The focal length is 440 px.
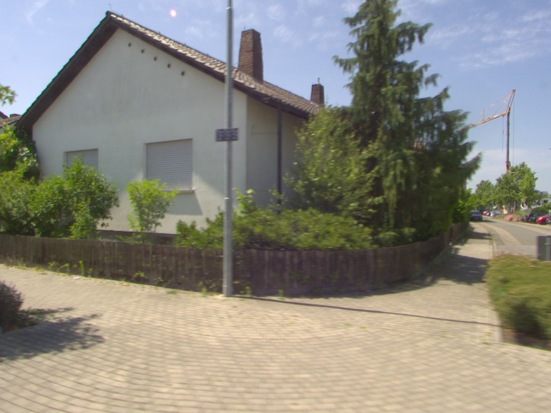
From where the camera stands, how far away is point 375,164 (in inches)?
440

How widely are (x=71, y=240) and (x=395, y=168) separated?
738 centimetres

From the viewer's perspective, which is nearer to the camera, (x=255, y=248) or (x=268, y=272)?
(x=268, y=272)

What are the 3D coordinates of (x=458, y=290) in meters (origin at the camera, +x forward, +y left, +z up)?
(8.37, -3.49, -1.55)

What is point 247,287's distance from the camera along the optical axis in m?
7.29

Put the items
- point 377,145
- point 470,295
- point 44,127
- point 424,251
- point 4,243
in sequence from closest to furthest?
point 470,295 → point 377,145 → point 424,251 → point 4,243 → point 44,127

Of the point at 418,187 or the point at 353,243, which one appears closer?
the point at 353,243

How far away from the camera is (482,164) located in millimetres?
11624

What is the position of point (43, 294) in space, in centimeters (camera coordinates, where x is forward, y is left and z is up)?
(740, 400, -145)

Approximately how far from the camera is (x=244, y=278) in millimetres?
7331

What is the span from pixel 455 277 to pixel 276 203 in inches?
185

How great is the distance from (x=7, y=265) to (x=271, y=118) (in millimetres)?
7488

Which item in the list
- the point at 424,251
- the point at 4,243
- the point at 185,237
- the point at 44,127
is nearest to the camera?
the point at 185,237

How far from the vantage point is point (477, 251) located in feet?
54.2

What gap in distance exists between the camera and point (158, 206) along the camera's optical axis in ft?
33.4

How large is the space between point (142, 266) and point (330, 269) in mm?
3556

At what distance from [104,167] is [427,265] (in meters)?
9.80

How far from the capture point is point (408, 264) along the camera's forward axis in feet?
28.5

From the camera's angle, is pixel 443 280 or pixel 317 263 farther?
pixel 443 280

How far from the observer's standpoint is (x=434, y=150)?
1148cm

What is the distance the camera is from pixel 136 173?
41.7 feet

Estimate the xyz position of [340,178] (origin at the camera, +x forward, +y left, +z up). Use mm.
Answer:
(9188, -1367, 566)

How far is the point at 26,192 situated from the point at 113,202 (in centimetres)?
233
